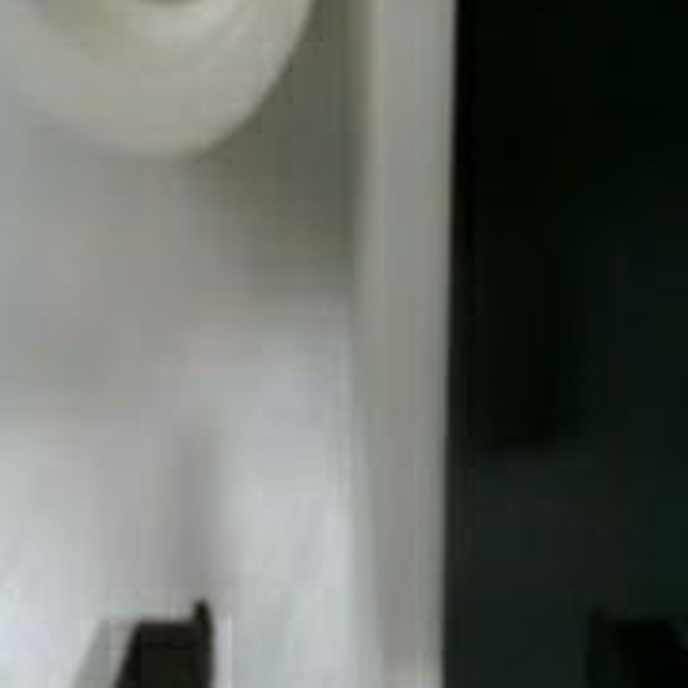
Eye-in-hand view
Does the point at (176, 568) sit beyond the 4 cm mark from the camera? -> Yes.
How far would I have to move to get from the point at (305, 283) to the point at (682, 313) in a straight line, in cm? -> 6.2 cm.
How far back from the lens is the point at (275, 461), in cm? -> 9.5 cm.
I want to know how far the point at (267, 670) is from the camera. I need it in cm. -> 10.3 cm.
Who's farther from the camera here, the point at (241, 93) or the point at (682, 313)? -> The point at (682, 313).
